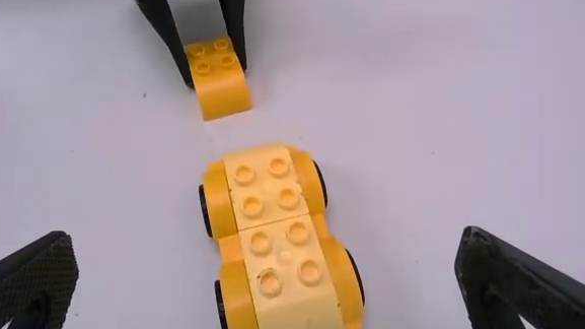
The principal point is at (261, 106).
From the gripper's fingertips, what is the position of the black wheel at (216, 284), in mm? Axes: x right, y down, z forward.
(-20, 40, 72)
